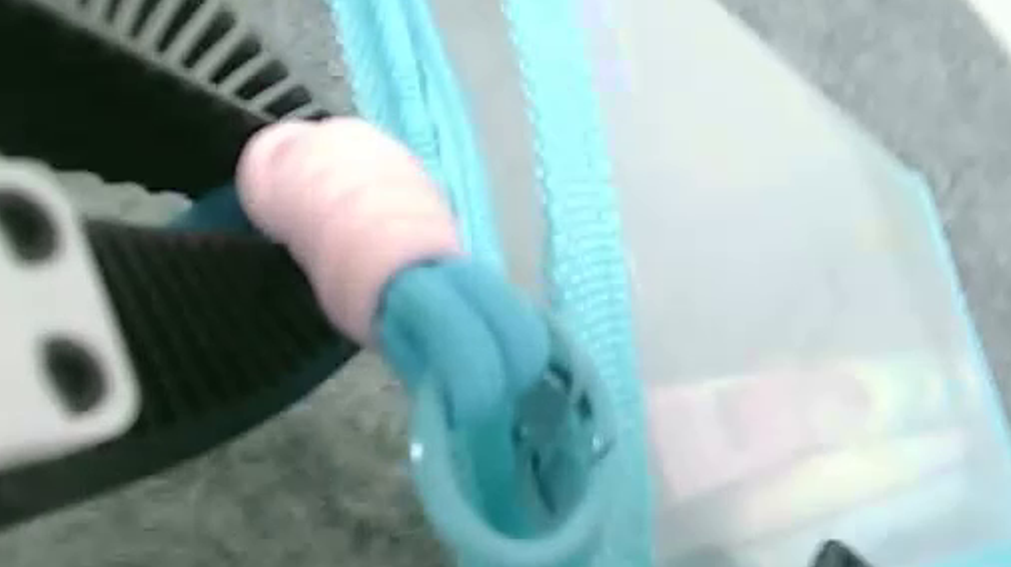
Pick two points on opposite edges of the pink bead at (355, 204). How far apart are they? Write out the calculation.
Physical size ≈ 1.6 cm
Endpoints: (293, 253), (414, 158)
Apparent size = sqrt((414 - 293)^2 + (253 - 158)^2) = 154 px
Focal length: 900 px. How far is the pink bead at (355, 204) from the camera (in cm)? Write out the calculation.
Distance = focal length * physical size / apparent size = 900 * 1.6 / 154 = 9.4 cm
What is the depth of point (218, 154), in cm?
10.9
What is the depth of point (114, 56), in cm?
8.9
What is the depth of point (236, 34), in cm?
10.8
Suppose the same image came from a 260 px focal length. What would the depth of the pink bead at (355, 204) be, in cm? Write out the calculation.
Distance = focal length * physical size / apparent size = 260 * 1.6 / 154 = 2.7 cm
